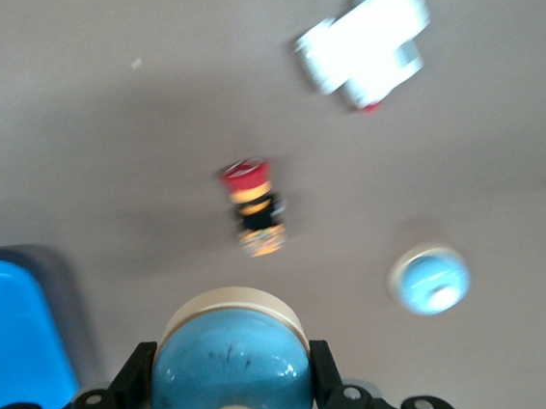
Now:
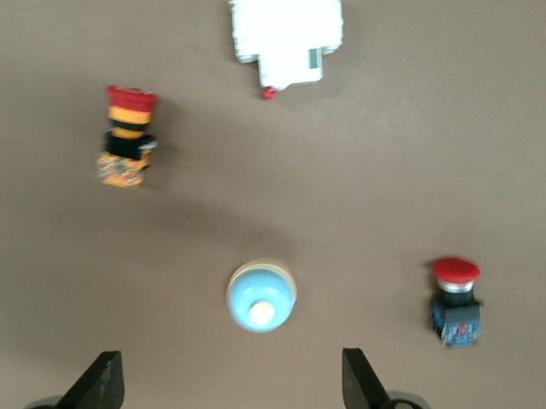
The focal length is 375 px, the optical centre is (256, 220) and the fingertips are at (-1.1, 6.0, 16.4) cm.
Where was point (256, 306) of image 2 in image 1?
[437, 294]
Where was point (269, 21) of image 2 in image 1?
[346, 44]
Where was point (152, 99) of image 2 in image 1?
[265, 168]
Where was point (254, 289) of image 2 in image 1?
[424, 281]
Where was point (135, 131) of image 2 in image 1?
[263, 202]
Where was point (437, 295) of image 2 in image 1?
out of view
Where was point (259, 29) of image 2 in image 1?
[340, 56]
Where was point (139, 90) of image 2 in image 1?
[248, 164]
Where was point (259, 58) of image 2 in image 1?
[346, 80]
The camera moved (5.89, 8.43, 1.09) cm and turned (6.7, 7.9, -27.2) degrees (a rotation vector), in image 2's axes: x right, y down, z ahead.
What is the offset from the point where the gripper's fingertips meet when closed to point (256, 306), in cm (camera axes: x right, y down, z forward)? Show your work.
Match in image 1: (437, 294)
Lens distortion: small
Without the rotation = (437, 294) rotated by (-6.7, -7.9, 27.2) degrees = (322, 398)
Shift in y = 398 - 306 = 92 px
Pixels from centre = 398 - 220 = 178 px
Depth = (focal length * move down - pixels from centre * move ahead) / shift = (375 * 8.43 - 178 * 1.09) / 92 = (3161.25 - 194.02) / 92 = 2967.23 / 92 = 32.3 cm
Right of the camera = (x - centre x) * depth / focal length = (256 - 256) * 32.3 / 375 = 0.0 cm
Down from the camera = (y - centre y) * depth / focal length = (306 - 220) * 32.3 / 375 = 7.4 cm
From the fingertips = (right, down, depth) - fingertips = (0.0, 7.4, 32.3) - (-1.1, 6.0, 16.4) = (1.1, 1.4, 15.9) cm
Between the fingers? no
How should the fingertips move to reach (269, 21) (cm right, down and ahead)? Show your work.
Match in image 1: (346, 44)
Lens distortion: small
Without the rotation = (346, 44) rotated by (-6.7, -7.9, 27.2) degrees = (347, 142)
Shift in y = 142 - 21 = 121 px
Pixels from centre = 142 - 220 = -78 px
Depth = (focal length * move down - pixels from centre * move ahead) / shift = (375 * 8.43 - (-78) * 1.09) / 121 = (3161.25 - (-85.02)) / 121 = 3246.27 / 121 = 26.8 cm
Right of the camera ~ 0.9 cm
Down from the camera ~ -14.4 cm
From the fingertips = (right, down, depth) - fingertips = (0.9, -14.4, 26.8) - (-1.1, 6.0, 16.4) = (2.0, -20.4, 10.4) cm
Between the fingers? no
